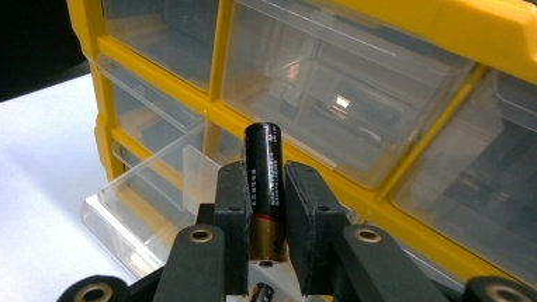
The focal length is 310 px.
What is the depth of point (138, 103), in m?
0.265
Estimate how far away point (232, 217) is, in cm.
7.7
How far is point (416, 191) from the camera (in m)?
0.153
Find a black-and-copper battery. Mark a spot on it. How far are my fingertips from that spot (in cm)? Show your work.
Where the fingertips would meet: pixel (262, 186), depth ≈ 11.2 cm
Black-and-copper battery: pixel (262, 132), depth ≈ 10.5 cm
Forward = object depth - fingertip depth = 10.5 - 11.2 = -0.7 cm
Right of the fingertips ≈ -0.1 cm
Down from the fingertips ≈ -1.9 cm
Straight-line distance = sqrt(forward^2 + right^2 + down^2) = sqrt((-0.7)^2 + (-0.1)^2 + (-1.9)^2) = 2.0 cm
